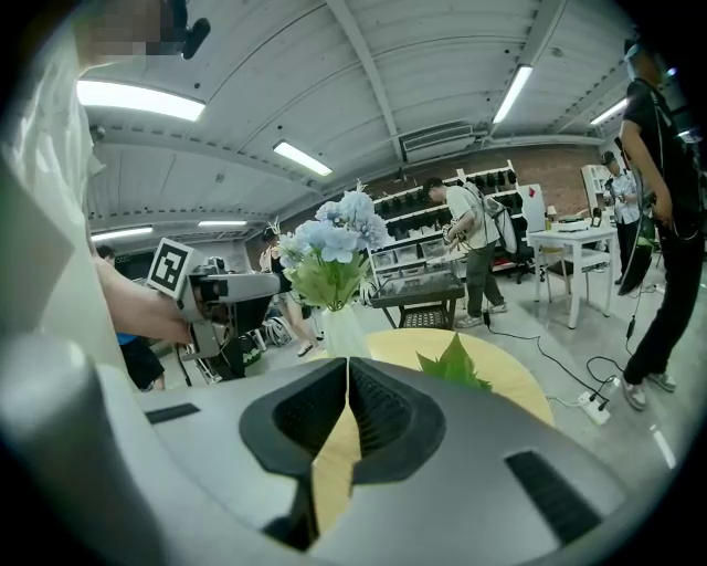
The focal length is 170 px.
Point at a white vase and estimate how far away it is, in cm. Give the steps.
Location: (345, 338)
Edges: (325, 338), (362, 330)
Span in the image = sqrt((362 - 325)^2 + (338 - 330)^2) = 38 px
Real span ≈ 5.9 cm
Distance from the camera = focal length * real span / span in the image = 170 * 5.9 / 38 = 26.4 cm
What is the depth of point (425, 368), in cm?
24.1
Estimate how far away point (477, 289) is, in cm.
137.3
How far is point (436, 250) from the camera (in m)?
2.673
